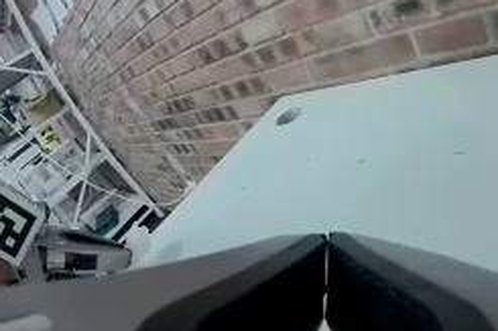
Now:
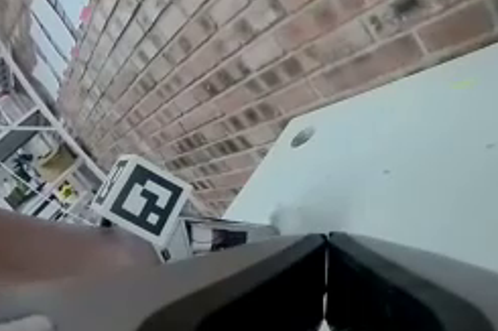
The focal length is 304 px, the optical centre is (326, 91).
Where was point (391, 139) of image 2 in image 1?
[371, 131]
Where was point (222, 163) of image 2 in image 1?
[207, 130]
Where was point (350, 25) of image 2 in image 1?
[350, 16]
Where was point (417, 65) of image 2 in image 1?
[409, 65]
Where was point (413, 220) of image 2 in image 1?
[377, 210]
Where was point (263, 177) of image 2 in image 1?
[244, 150]
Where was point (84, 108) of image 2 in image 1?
[78, 57]
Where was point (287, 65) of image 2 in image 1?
[284, 45]
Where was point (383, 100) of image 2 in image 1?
[370, 93]
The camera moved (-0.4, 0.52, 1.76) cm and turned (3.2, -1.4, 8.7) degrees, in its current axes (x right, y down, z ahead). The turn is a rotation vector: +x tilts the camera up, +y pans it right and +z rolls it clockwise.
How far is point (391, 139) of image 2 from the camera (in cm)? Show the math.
In image 1: (371, 131)
Lens distortion: small
Without the rotation = (371, 131) rotated by (-3.2, 1.4, -8.7) degrees = (386, 141)
Disparity in x = 386 - 391 = -5 px, too small to triangulate
Estimated depth ≈ 40.7 cm
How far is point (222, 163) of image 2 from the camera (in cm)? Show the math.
In image 1: (207, 130)
Lens distortion: small
Without the rotation = (207, 130) rotated by (-3.2, 1.4, -8.7) degrees = (223, 164)
Disparity in x = 223 - 222 = 1 px, too small to triangulate
Estimated depth ≈ 97.8 cm
